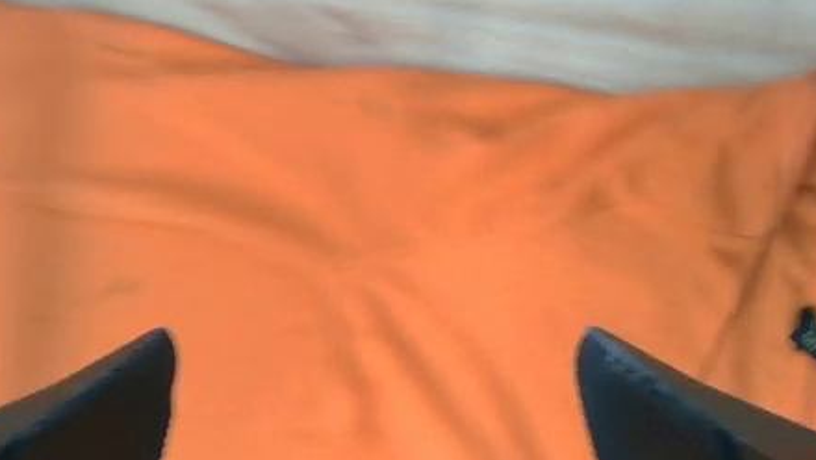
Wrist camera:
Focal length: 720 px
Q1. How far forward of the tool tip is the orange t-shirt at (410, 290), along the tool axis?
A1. That'd be 13.4 centimeters.

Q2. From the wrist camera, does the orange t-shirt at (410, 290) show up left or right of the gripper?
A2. right

